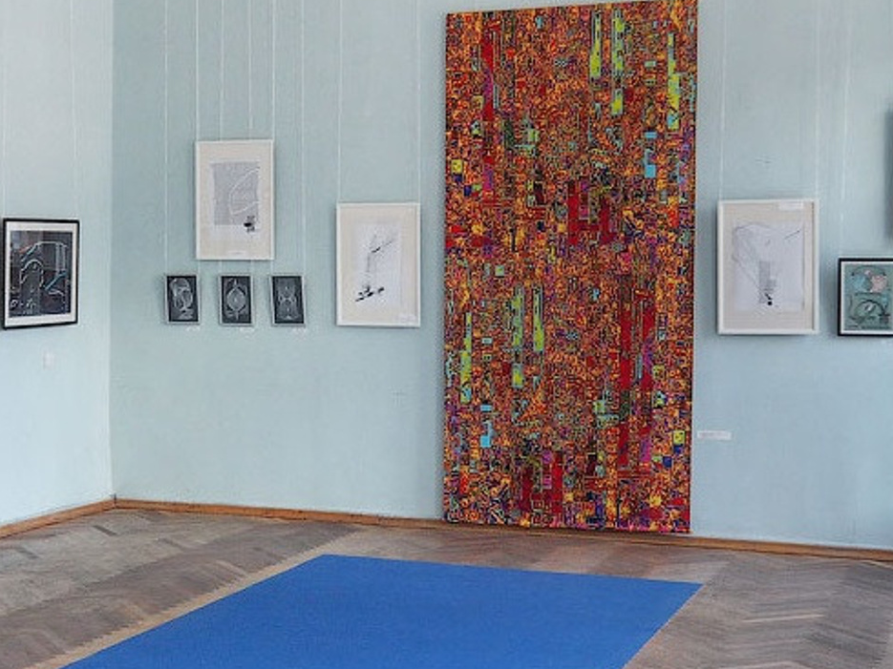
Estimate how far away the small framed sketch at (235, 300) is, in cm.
964.0
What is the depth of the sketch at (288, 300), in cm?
949.9
